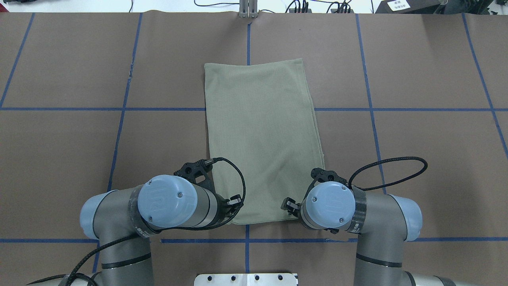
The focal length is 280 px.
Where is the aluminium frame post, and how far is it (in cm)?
(248, 8), 99.1 cm
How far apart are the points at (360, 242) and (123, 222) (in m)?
0.40
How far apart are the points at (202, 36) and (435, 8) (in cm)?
93.7
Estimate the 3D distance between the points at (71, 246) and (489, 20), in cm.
158.2
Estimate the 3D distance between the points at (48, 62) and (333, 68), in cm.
97.7
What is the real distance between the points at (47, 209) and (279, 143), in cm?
68.8
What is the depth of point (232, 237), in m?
0.76
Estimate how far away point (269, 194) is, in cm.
78.7
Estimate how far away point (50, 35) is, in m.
0.99
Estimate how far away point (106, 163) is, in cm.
82.7
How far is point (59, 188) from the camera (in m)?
0.80
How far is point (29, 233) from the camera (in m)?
0.76
